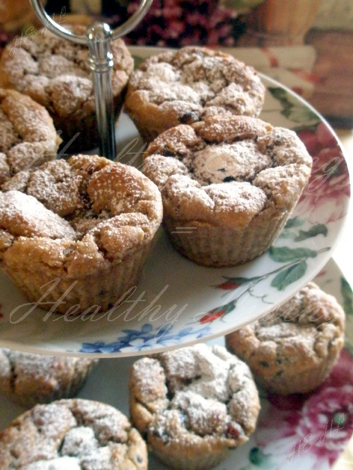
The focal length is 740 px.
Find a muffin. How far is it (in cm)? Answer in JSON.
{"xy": [227, 185], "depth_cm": 35.1}
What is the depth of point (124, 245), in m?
0.318
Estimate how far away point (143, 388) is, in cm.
40.6
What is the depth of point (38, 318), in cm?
33.2
